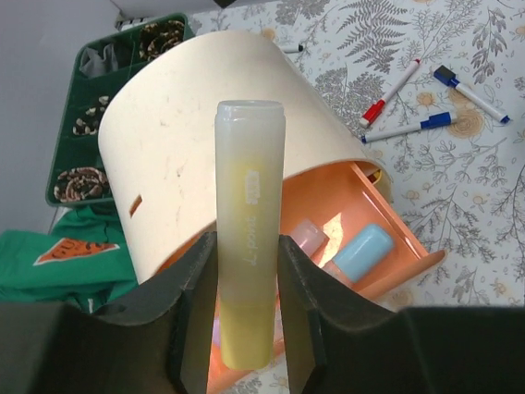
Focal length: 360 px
The distance from the camera to the yellow highlighter is 12 cm.
The distance from the camera to the marker near <444, 73> is 44 cm.
